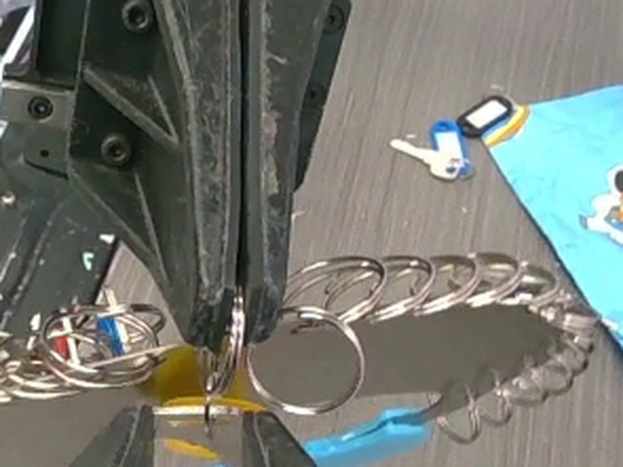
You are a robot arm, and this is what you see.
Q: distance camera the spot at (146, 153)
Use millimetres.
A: About 182 millimetres.
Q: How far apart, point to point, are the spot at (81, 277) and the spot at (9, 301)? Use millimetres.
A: About 47 millimetres.
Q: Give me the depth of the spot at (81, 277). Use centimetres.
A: About 52 centimetres.
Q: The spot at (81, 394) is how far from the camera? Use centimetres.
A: About 15 centimetres.
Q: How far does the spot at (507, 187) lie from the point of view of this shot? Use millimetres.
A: About 623 millimetres.
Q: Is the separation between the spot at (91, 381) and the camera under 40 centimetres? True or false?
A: True.
